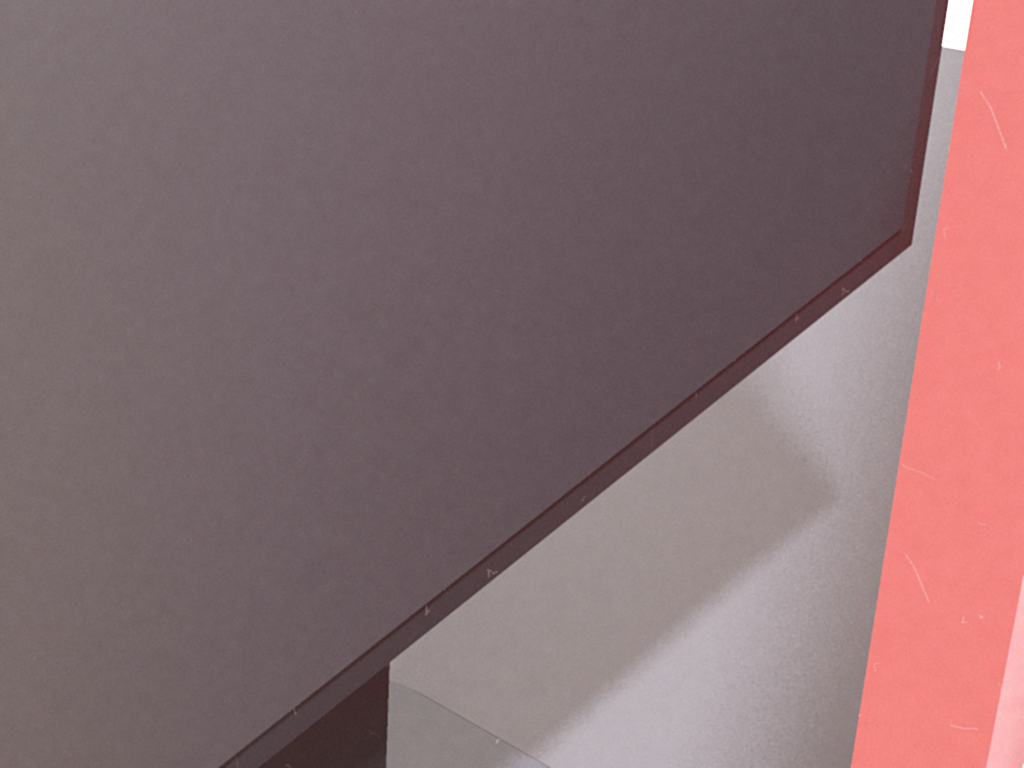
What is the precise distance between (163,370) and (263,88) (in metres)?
0.062

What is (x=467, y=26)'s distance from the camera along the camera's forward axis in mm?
680

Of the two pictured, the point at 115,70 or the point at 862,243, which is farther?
the point at 862,243

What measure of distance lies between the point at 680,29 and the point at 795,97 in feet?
0.250

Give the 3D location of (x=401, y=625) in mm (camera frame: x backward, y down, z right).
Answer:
(-769, 60, -27)

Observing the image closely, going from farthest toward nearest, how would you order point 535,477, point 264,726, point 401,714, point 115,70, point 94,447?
point 401,714
point 535,477
point 264,726
point 94,447
point 115,70

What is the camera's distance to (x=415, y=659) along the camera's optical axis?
95.4 centimetres

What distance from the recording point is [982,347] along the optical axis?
42.4cm

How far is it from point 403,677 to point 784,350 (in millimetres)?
220

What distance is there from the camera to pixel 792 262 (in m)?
0.867

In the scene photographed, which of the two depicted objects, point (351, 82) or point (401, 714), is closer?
point (351, 82)

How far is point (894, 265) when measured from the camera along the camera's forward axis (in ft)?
3.740

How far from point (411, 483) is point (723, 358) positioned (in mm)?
144

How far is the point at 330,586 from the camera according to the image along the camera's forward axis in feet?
2.399

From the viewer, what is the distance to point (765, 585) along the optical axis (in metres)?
0.991

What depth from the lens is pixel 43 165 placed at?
58.0 centimetres

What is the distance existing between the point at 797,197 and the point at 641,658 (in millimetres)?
177

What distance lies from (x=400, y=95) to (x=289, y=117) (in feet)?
0.126

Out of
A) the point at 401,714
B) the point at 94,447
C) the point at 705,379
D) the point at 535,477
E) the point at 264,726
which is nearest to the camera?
the point at 94,447

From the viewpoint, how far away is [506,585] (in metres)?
0.984

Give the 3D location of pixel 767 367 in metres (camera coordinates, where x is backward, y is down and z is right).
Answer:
(-1.085, -0.006, 0.089)

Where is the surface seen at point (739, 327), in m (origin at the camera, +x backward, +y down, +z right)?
(-0.857, -0.016, 0.063)

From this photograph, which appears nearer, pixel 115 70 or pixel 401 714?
pixel 115 70
